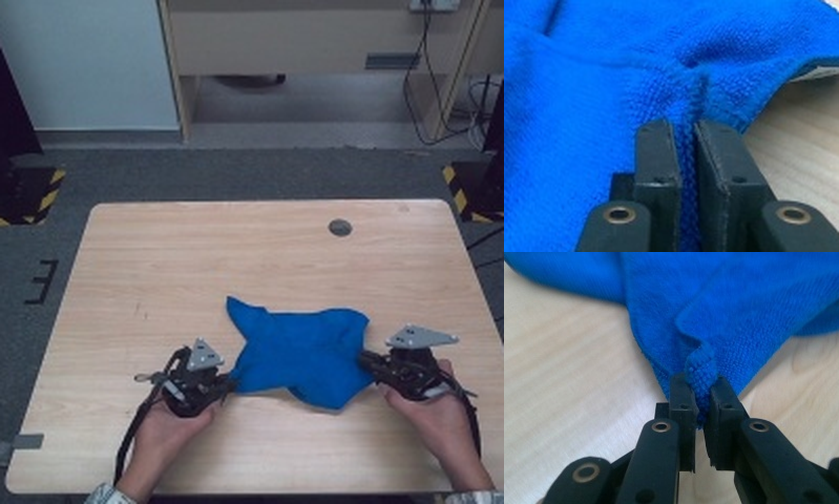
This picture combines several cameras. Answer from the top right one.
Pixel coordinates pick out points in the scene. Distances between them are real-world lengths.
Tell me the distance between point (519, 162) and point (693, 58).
about 8.1 centimetres
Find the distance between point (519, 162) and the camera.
about 13.9 centimetres
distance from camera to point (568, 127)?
about 15.3 centimetres
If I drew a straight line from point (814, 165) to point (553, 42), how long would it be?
about 13.0 centimetres
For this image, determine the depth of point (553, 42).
about 18.9 centimetres
